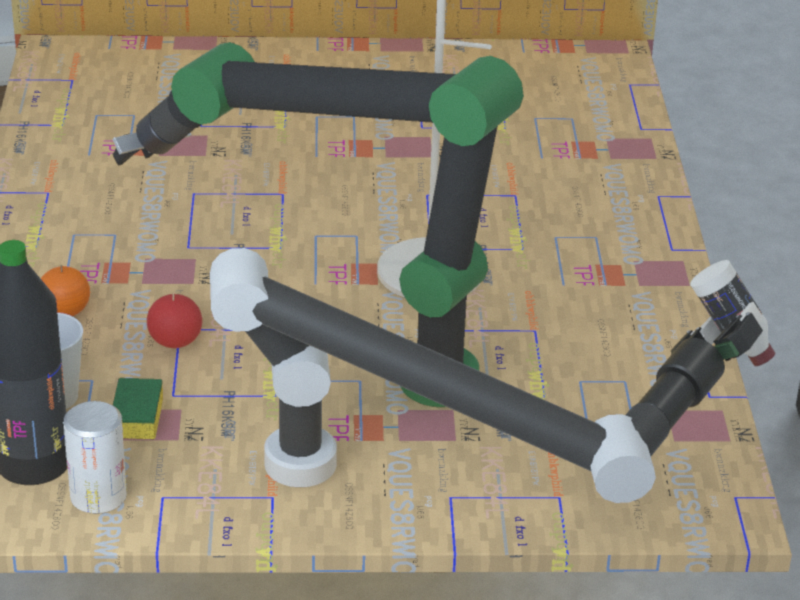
1. distance from camera to the bottle at (29, 374)?
2.32 m.
2. distance from camera to the sponge at (139, 406)?
2.49 m.
3. distance from camera to the can at (95, 457)?
2.32 m.
4. distance from camera to point (683, 277)?
2.81 m.
5. distance from camera to point (379, 257)?
2.83 m.
